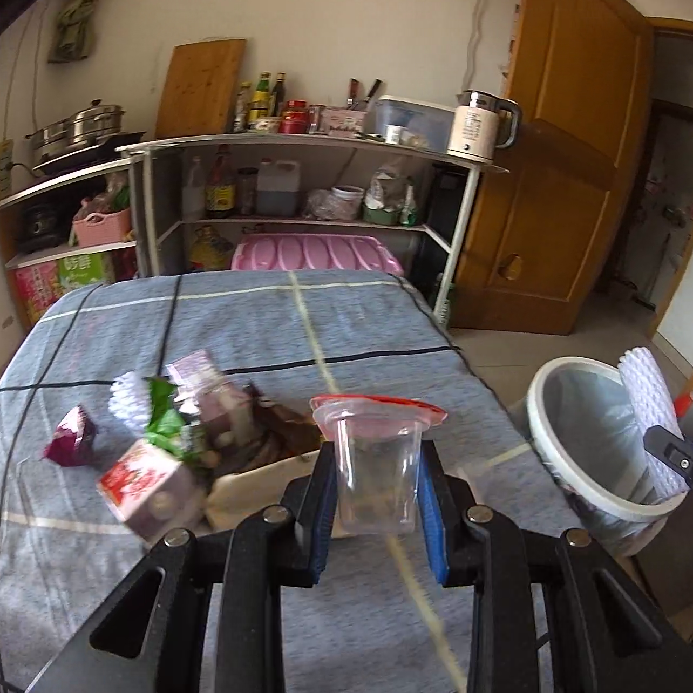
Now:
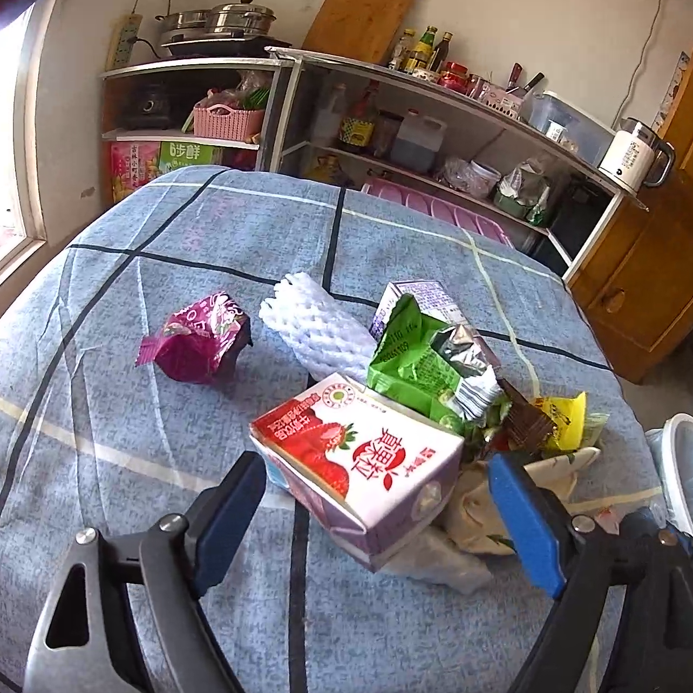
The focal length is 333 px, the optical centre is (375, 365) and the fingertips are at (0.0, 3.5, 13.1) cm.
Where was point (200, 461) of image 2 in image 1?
[89, 513]
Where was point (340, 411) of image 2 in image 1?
[137, 462]
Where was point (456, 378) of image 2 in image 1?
[182, 425]
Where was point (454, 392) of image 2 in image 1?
[180, 433]
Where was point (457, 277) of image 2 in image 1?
[272, 323]
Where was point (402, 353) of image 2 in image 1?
[162, 415]
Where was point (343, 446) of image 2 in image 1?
[130, 482]
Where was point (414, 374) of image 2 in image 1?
[163, 428]
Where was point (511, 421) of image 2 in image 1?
[286, 437]
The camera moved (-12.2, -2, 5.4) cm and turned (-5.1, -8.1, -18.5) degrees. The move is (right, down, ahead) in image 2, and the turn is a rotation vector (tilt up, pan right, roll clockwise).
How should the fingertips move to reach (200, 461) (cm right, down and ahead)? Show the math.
Match in image 1: (89, 513)
Lens distortion: too large to triangulate
Estimated depth ~ 13.5 cm
Right of the camera ~ -8.2 cm
Down from the camera ~ 4.5 cm
From the fingertips = (right, down, depth) - fingertips = (-8.2, 4.5, 13.5) - (0.0, 3.5, 13.1) = (-8.2, 1.0, 0.4) cm
If I closed now, would that point be between the fingertips? no
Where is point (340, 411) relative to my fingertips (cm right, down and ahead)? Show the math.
Match in image 1: (137, 462)
Lens distortion: too large to triangulate
Estimated depth ~ 13.5 cm
Right of the camera = (x - centre x) * depth / focal length = (340 - 375) * 13.5 / 333 = -1.4 cm
Down from the camera = (y - centre y) * depth / focal length = (411 - 365) * 13.5 / 333 = 1.9 cm
From the fingertips = (right, down, depth) - fingertips = (-1.4, 1.9, 13.5) - (0.0, 3.5, 13.1) = (-1.4, -1.6, 0.4) cm
If I closed now, would that point be between the fingertips? maybe
